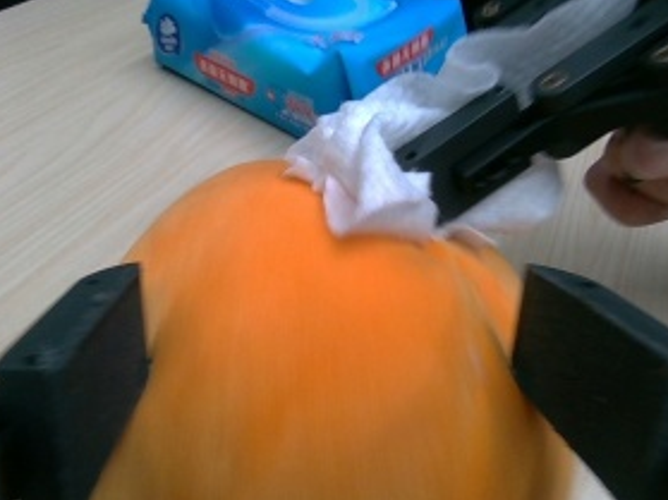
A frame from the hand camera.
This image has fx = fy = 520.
### Guess how far the spot at pixel (x=75, y=436) is from the lens.
1. 13.6 cm 2. 2.9 cm 3. 6.3 cm
3. 6.3 cm

### From the camera, how far is the orange ball at (x=317, y=379)?
1. 16.7 cm 2. 9.8 cm 3. 5.8 cm
2. 9.8 cm

### Give me the depth of the spot at pixel (x=451, y=477).
1. 9.9 cm 2. 2.7 cm 3. 5.1 cm
1. 9.9 cm

### The spot at pixel (x=523, y=479) is how far from the camera?
1. 9.2 cm 2. 5.0 cm
1. 9.2 cm

